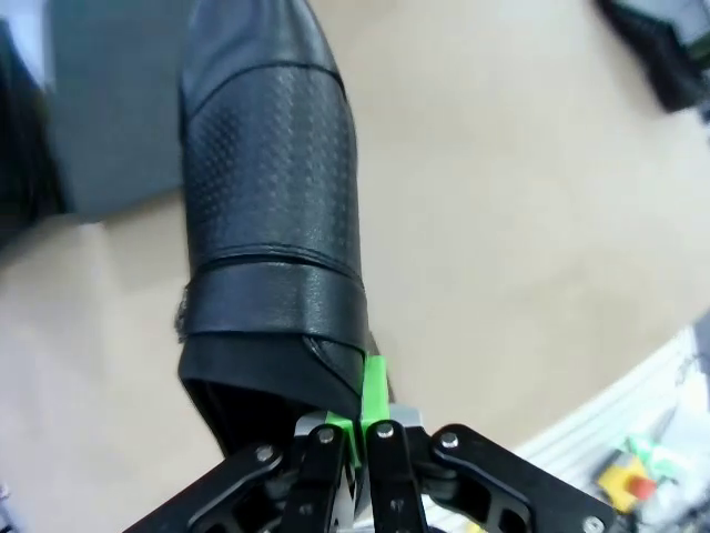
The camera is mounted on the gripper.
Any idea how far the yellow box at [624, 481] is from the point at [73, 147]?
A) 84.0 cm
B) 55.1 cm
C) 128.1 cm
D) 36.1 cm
A
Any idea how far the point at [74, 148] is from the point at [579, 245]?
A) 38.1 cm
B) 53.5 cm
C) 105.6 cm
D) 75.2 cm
B
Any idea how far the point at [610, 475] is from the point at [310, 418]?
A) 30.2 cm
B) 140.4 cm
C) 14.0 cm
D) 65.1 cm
D
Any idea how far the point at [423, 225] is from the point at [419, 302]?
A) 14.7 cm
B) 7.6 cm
B
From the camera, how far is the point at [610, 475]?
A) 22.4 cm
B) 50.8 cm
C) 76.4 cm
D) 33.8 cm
B
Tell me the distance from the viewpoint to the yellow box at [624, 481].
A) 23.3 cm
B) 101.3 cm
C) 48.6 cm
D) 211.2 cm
C
